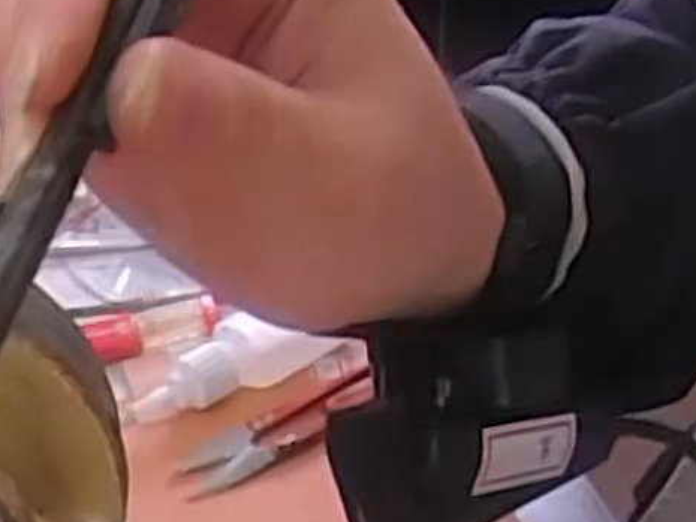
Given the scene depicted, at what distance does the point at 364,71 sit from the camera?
0.208 m

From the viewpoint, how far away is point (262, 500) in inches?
16.49

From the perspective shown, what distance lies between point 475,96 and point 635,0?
104 millimetres

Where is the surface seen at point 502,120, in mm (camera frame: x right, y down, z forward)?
(35, -33, 275)

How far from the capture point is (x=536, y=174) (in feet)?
0.876

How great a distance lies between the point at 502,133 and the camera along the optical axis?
0.270 metres

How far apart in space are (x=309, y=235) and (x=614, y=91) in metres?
0.137

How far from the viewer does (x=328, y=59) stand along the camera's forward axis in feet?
0.675

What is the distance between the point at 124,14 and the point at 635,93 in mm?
179

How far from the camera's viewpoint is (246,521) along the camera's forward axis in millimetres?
411

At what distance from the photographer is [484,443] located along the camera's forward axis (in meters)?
0.256

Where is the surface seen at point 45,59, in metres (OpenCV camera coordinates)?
(-0.041, -0.027, 0.153)

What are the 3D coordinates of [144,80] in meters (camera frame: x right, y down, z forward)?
(-0.027, -0.024, 0.153)

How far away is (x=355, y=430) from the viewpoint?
261mm

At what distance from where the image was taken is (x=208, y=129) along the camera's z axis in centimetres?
16.7
